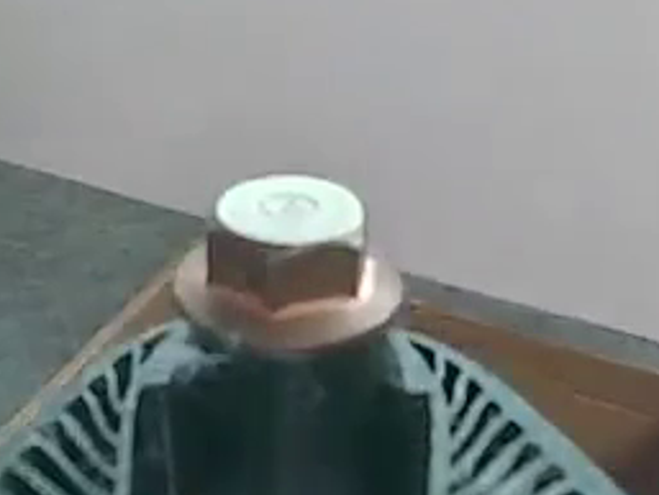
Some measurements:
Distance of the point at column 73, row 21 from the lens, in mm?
495
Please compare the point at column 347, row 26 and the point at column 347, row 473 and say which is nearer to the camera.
point at column 347, row 473
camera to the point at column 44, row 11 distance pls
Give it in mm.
497
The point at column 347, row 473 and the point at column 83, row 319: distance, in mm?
351
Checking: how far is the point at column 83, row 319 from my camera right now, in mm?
457
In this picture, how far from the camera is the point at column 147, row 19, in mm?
480
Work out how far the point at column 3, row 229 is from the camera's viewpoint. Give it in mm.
506
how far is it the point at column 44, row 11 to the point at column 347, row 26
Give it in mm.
140
